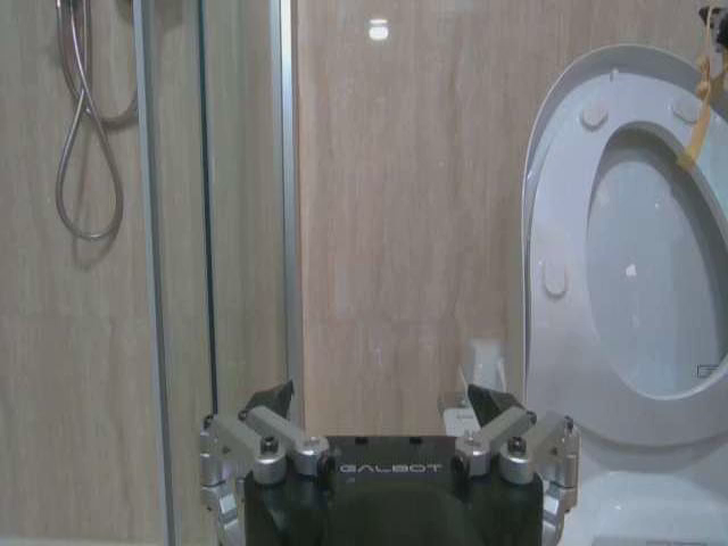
Which is the closer of the two, the surface at (60, 440) or the surface at (663, 314)?
A. the surface at (663, 314)
B. the surface at (60, 440)
Answer: A
Which is the closer of the two, the surface at (315, 181) or the surface at (218, 264)?
A. the surface at (315, 181)
B. the surface at (218, 264)
Answer: B
In this picture, how far from the camera is the surface at (47, 237)?
A. 408 mm
B. 879 mm
Answer: B
Measure the surface at (23, 131) to the surface at (218, 264), straight line.
A. 771 mm
B. 1111 mm
C. 536 mm
Answer: A
Find the depth of the surface at (23, 131).
A. 1442 mm
B. 867 mm
C. 2398 mm
Answer: B
